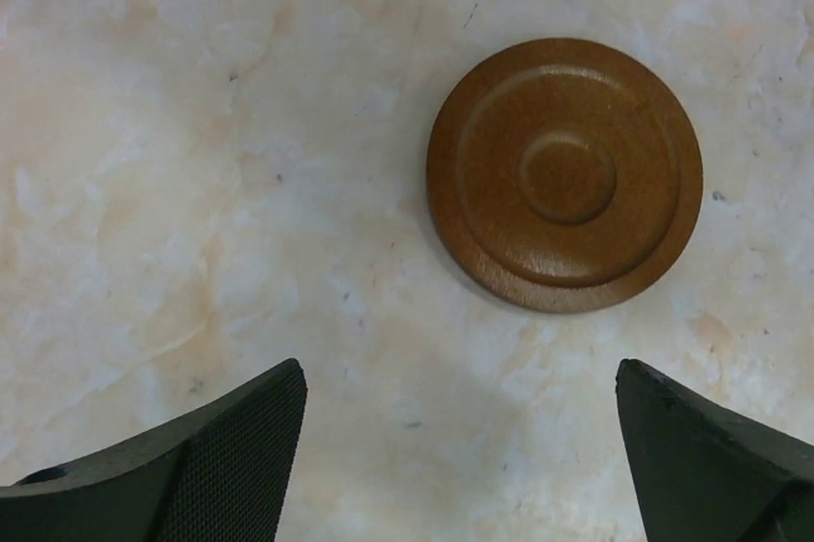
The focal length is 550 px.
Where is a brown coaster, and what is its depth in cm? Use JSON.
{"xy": [564, 163], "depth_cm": 21.7}
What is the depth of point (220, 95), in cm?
22.0
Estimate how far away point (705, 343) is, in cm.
22.1
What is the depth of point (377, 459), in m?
0.210
